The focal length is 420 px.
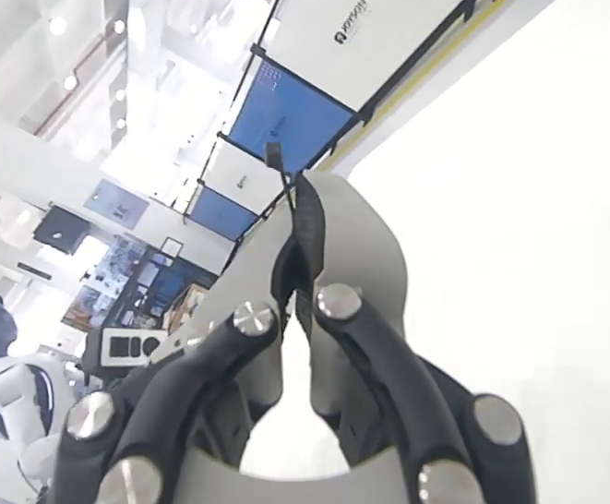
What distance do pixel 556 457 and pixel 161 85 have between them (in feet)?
20.885

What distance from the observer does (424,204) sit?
475mm

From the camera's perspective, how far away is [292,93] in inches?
101.58

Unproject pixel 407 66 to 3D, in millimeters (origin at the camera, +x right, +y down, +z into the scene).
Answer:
(581, -1050, 2173)

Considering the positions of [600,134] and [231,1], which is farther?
[231,1]

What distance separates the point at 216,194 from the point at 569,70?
146.97 inches

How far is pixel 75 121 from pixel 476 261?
19.598 ft

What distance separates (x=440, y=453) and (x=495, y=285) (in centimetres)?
28.4

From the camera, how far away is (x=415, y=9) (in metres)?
1.880

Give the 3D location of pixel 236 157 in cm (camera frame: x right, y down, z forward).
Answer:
(-54.9, -79.9, 335.2)

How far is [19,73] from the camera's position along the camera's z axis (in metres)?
4.194

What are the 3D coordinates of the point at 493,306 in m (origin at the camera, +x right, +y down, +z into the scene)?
(0.143, 0.039, 0.310)

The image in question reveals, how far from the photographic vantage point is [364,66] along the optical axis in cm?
225.0

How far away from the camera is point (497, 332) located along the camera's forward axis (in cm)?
29.5

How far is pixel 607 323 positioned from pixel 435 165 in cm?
30.4

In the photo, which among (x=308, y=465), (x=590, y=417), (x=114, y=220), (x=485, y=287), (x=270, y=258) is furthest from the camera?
(x=114, y=220)

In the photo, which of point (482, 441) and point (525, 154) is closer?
point (482, 441)

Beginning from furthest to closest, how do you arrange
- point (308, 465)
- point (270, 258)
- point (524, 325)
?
1. point (308, 465)
2. point (524, 325)
3. point (270, 258)

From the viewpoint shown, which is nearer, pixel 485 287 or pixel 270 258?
pixel 270 258

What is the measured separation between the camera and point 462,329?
331 mm

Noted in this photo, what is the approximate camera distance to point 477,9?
1.869m

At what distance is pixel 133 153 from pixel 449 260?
5.955 metres

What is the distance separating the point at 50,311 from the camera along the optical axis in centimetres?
461.9
